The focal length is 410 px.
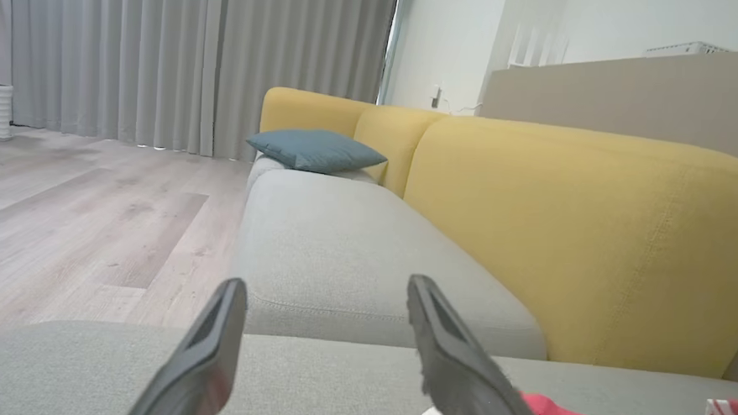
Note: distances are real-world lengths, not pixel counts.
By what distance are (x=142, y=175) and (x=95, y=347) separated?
8.000 ft

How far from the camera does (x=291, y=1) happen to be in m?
3.524

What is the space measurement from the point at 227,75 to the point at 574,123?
9.790 feet

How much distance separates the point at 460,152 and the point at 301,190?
0.502 meters

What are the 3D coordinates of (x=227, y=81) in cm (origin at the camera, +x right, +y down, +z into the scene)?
(-121.4, -107.8, 355.0)

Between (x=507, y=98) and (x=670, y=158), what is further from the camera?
(x=507, y=98)

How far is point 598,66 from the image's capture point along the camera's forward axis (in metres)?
1.296

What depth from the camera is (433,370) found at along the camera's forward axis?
3.22 inches

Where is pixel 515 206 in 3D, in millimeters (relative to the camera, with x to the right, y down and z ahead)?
(332, 0, 980)

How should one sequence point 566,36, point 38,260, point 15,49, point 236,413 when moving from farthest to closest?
1. point 15,49
2. point 566,36
3. point 38,260
4. point 236,413

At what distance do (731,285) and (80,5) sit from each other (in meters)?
4.170

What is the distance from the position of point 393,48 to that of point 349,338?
3.396 m

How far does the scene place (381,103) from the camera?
3779 mm

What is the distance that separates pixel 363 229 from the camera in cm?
96.8

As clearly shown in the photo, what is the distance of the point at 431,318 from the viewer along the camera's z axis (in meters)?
0.088

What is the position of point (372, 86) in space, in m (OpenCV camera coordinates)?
(0.019, -1.067, 3.832)

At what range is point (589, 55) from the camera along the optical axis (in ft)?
5.739

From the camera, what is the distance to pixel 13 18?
10.037 ft

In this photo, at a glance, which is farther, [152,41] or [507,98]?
[152,41]

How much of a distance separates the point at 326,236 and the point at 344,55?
316.9cm

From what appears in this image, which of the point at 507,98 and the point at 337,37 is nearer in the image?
the point at 507,98

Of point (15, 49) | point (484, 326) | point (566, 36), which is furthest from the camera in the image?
point (15, 49)

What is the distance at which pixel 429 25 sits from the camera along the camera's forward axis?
282.1 cm
